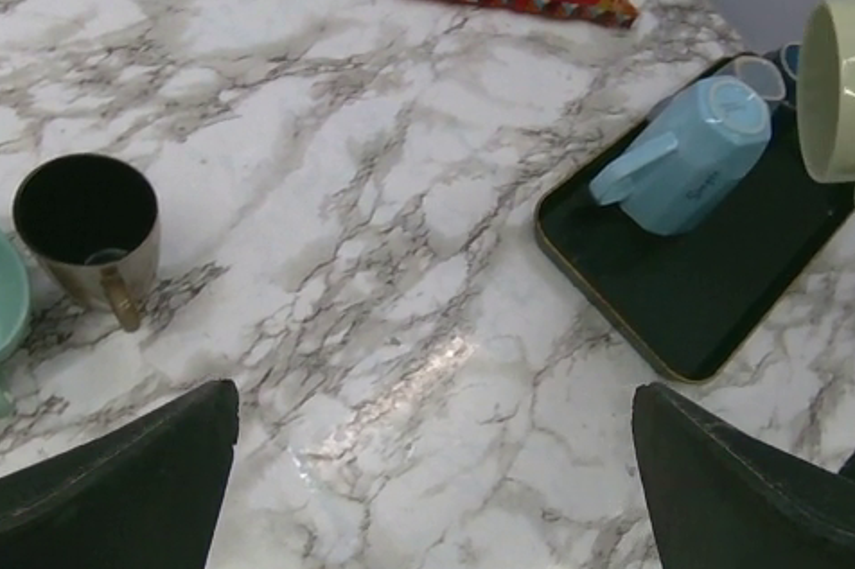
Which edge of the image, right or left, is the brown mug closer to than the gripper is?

Left

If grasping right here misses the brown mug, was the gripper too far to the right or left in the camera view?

Right

